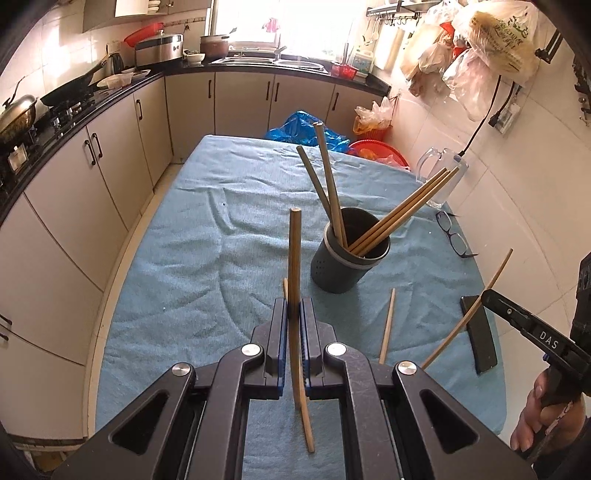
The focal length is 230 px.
### what's the real distance the blue cloth at 184,258 to the dark holder at 346,264
Roughly is fine.
23 cm.

### Please tell me the depth of the blue cloth at 184,258 as seen from the camera. Roughly is fine.
31 cm.

### Estimate the distance from the camera to pixel 461,194. Roughly is fine.
62 cm.

### Find the depth of pixel 336,408. Roughly is fine.
22 cm.

### Distance of the chopstick at 295,258 from camera < 20 cm? Return a boolean.
True

### Estimate depth: pixel 341,346. Roughly is fine.
8 cm.

### Could you estimate how far the dark holder at 346,264 is from the camera? Roughly is fine.
26 cm.

